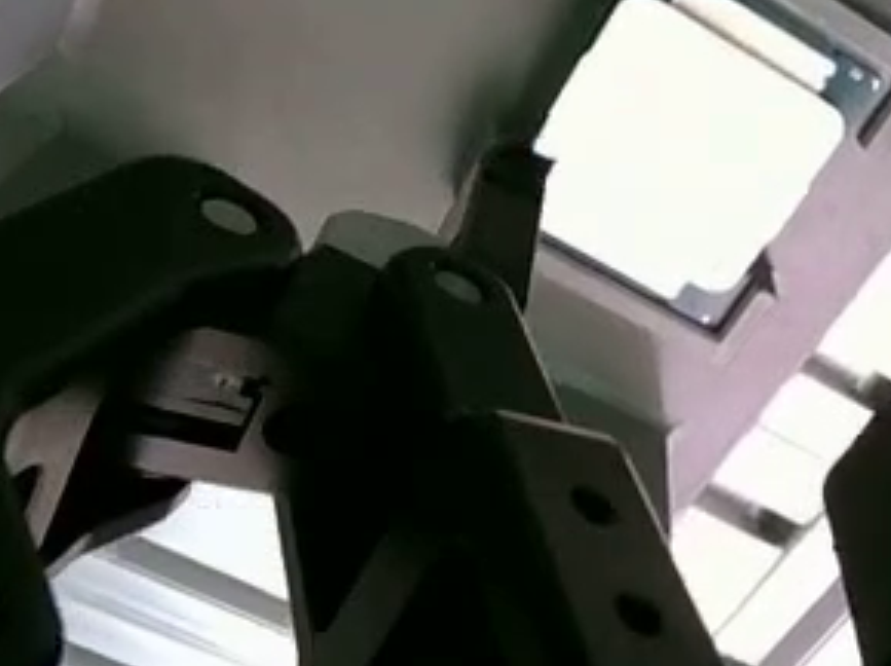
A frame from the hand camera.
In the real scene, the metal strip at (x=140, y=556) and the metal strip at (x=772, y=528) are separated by 14.2 centimetres, point to point.
